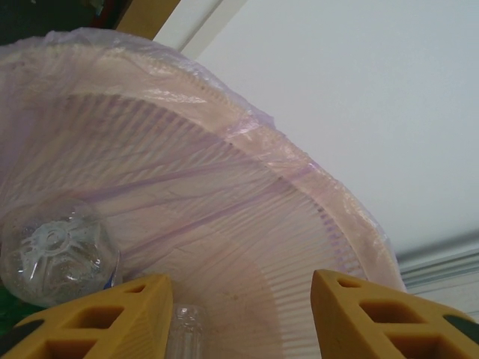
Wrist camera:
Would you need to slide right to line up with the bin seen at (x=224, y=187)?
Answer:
no
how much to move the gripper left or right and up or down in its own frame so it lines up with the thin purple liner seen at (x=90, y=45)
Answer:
left by 5.4 centimeters, up by 6.9 centimeters
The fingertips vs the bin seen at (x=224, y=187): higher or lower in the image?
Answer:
lower
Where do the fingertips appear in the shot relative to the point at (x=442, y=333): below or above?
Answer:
above
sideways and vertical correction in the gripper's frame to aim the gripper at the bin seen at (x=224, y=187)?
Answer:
left by 1.0 centimeters, down by 2.2 centimeters
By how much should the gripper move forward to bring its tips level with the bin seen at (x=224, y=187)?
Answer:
10.7 centimeters
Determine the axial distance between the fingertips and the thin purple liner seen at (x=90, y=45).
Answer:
4.6 centimeters
